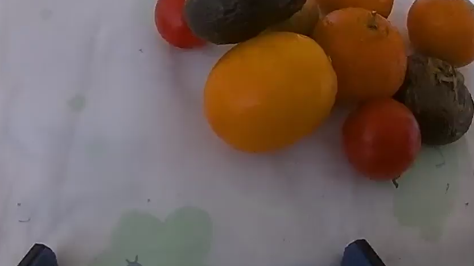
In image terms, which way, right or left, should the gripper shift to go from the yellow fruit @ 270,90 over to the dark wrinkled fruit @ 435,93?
Right.
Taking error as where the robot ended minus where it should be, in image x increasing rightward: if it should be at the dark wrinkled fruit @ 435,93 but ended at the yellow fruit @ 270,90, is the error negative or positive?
Negative.
